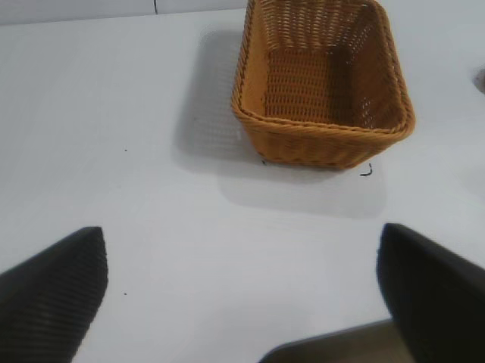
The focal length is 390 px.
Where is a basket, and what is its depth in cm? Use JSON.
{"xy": [320, 100], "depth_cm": 56.9}
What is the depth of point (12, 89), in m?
0.569
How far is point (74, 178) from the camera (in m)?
0.475
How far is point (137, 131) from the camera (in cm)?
53.1
